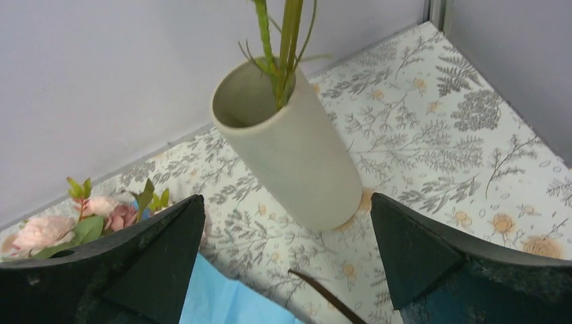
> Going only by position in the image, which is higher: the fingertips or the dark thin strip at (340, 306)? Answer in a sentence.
In the image, the fingertips appear higher than the dark thin strip at (340, 306).
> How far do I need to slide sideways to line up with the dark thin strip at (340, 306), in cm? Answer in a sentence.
The left/right displacement of the dark thin strip at (340, 306) relative to the tool tip is 5.8 centimetres to the right.
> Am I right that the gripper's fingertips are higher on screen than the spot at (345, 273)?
Yes.
